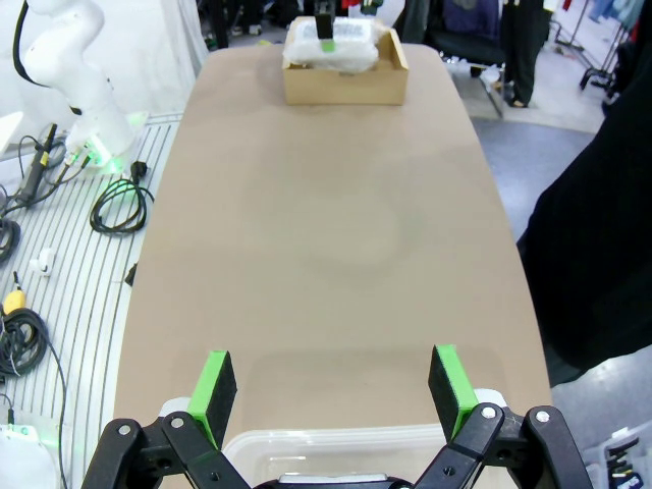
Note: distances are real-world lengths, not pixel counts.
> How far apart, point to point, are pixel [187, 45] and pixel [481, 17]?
Roughly 182.2 cm
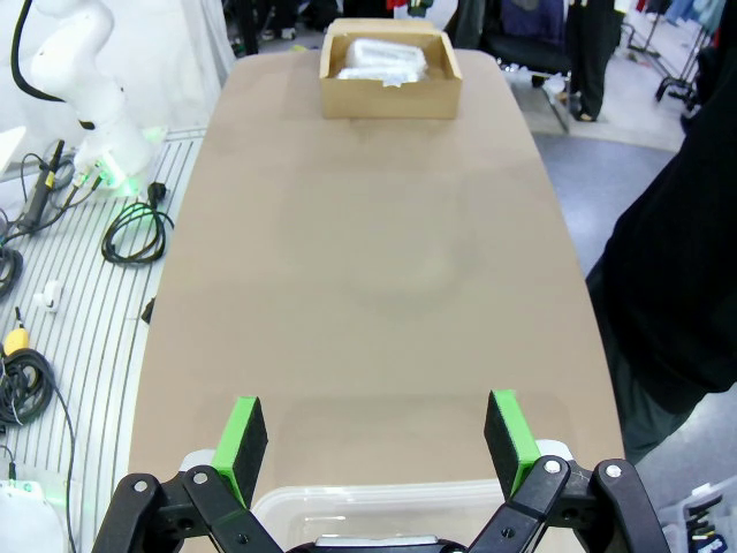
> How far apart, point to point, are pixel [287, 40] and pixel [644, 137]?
Roughly 247.4 cm
